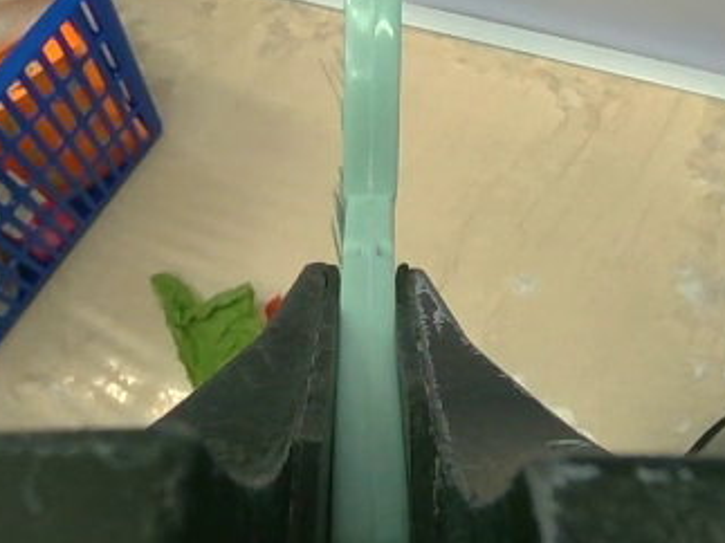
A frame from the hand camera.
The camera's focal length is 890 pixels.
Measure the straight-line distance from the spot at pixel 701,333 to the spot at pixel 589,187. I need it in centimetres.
Close to 12.5 centimetres.
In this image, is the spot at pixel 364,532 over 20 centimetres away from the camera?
nope
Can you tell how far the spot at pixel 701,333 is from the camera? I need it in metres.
Approximately 0.573 metres.
